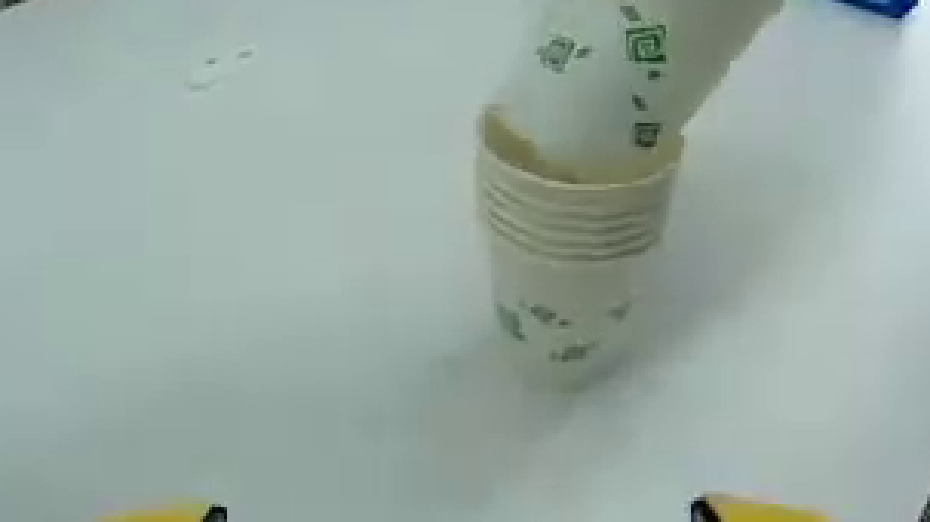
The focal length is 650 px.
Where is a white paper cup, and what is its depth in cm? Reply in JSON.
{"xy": [664, 1], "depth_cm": 17.6}
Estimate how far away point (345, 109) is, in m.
0.484
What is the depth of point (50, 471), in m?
0.236
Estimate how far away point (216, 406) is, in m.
0.269
